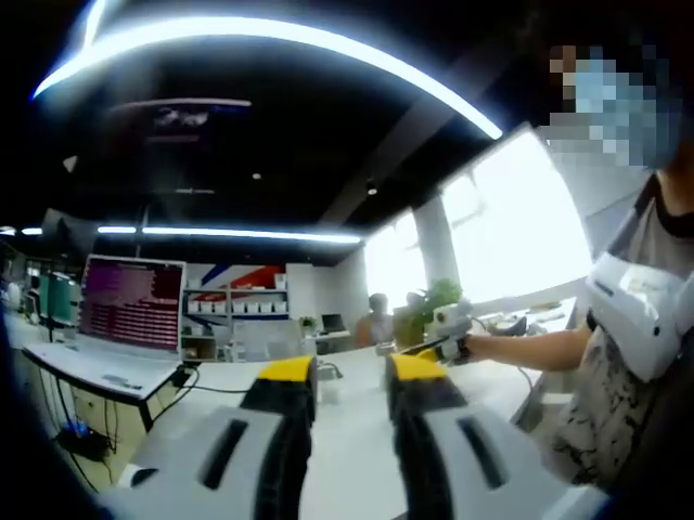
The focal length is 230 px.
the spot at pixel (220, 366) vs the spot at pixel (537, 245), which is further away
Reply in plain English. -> As for the spot at pixel (220, 366) and the spot at pixel (537, 245), the farther away is the spot at pixel (537, 245).
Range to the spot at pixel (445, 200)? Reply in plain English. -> The spot at pixel (445, 200) is at a depth of 3.07 metres.
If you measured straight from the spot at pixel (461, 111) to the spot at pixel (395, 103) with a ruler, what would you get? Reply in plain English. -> distance from the spot at pixel (461, 111) to the spot at pixel (395, 103) is roughly 0.72 metres
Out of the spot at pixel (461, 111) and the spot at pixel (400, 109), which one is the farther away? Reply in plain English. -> Of the spot at pixel (461, 111) and the spot at pixel (400, 109), the camera is farther from the spot at pixel (400, 109).
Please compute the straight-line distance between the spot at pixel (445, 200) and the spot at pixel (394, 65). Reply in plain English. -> The real-world distance between the spot at pixel (445, 200) and the spot at pixel (394, 65) is approximately 2.24 metres.
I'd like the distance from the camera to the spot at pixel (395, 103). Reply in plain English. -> From the look of it, the spot at pixel (395, 103) is 1.96 metres from the camera.
